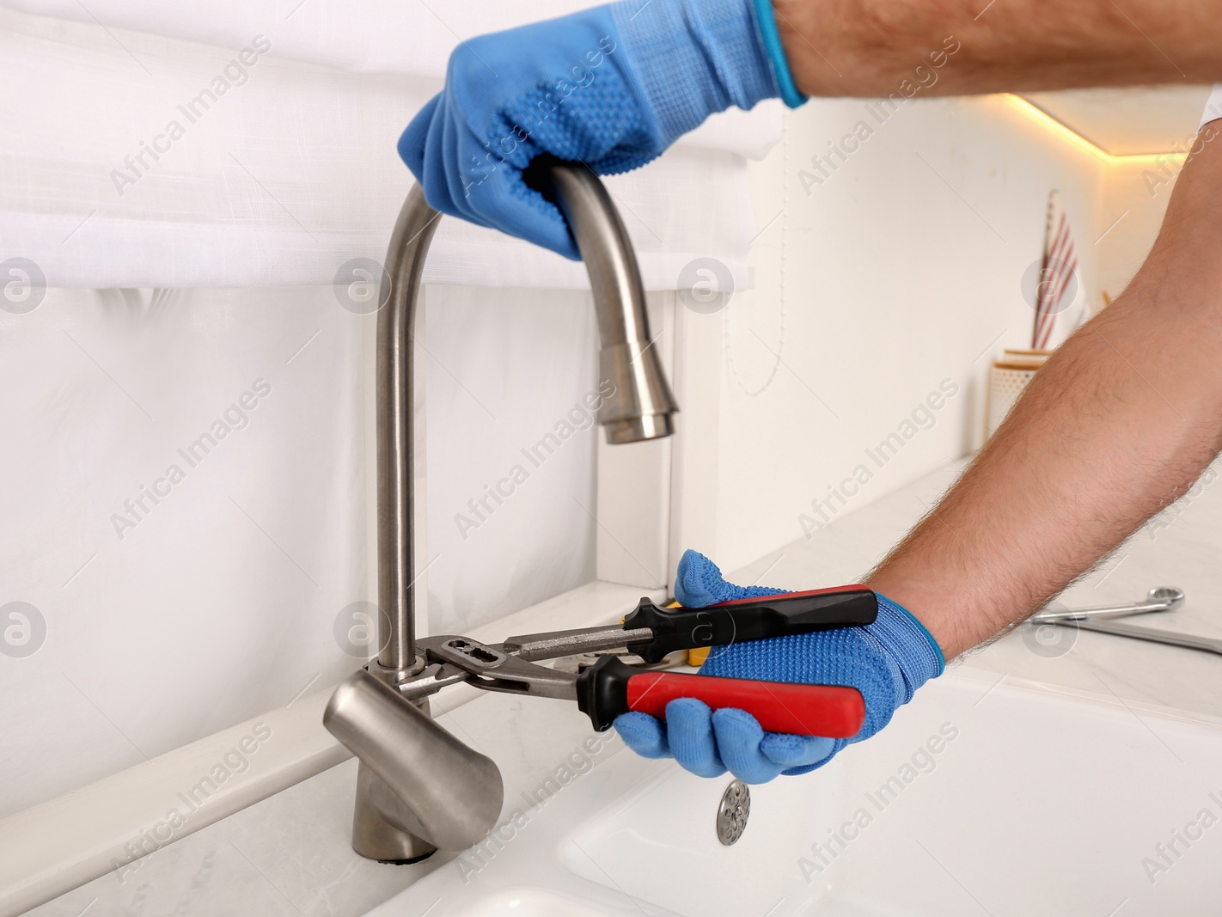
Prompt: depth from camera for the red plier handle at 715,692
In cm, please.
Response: about 59.1 cm

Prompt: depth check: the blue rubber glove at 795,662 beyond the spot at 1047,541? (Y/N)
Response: N

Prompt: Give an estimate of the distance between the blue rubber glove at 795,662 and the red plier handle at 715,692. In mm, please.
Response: about 73 mm

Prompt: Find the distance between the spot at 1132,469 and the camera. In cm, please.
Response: about 76.3 cm

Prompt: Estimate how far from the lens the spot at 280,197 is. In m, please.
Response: about 0.652 m

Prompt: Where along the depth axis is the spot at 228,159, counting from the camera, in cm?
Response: about 63.2 cm

